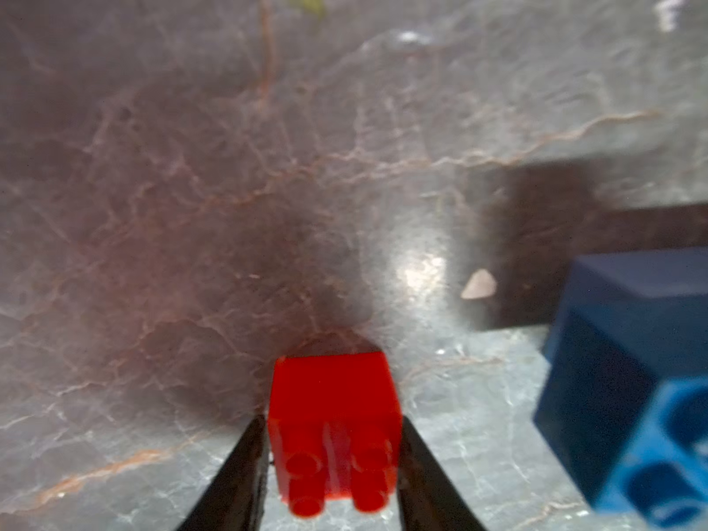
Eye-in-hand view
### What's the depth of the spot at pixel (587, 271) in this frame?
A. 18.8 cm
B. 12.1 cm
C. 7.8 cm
C. 7.8 cm

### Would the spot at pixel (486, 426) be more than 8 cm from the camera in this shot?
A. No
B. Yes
B. Yes

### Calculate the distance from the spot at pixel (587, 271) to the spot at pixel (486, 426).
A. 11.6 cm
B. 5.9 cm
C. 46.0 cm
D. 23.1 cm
B. 5.9 cm

